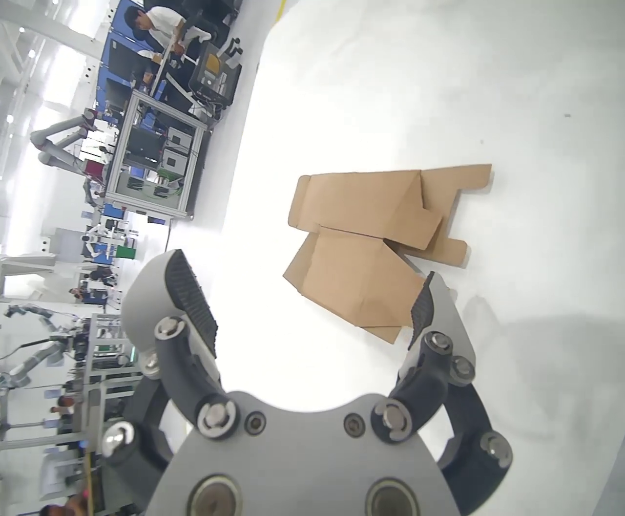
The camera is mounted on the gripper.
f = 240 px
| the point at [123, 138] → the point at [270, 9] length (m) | 2.09 |
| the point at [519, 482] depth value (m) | 0.13 |
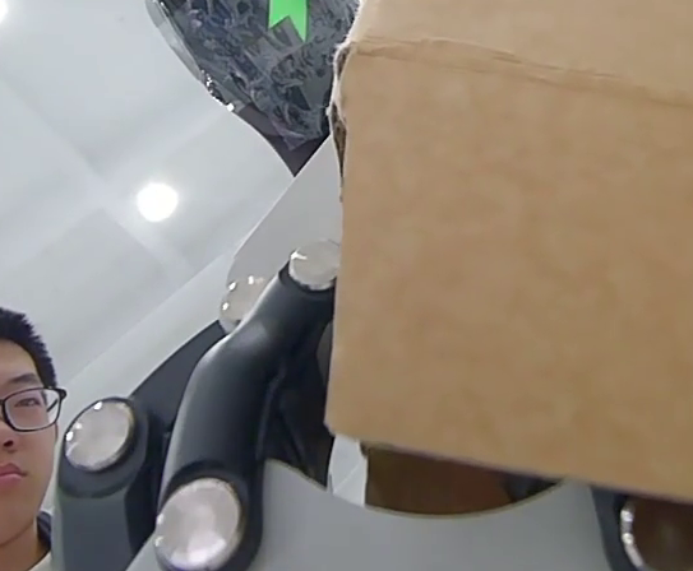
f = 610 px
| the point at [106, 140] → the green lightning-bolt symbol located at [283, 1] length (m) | 3.79 |
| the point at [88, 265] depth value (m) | 4.38 |
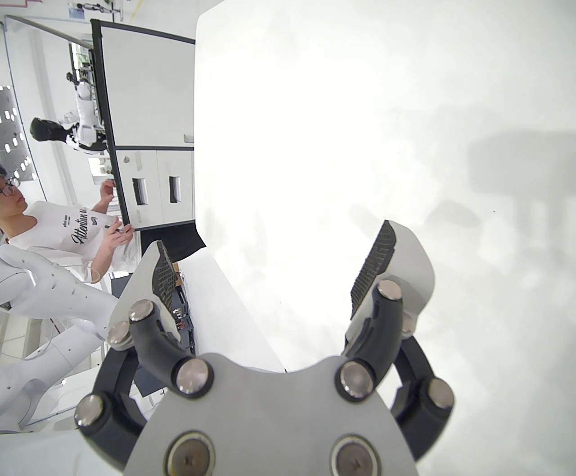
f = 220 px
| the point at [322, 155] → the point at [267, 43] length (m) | 0.19 |
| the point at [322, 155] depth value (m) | 0.25 |
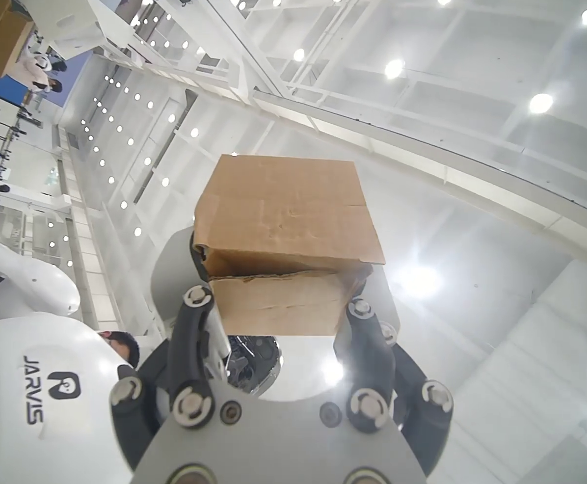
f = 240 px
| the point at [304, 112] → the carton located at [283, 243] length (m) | 6.34 |
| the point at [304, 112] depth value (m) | 5.64 |
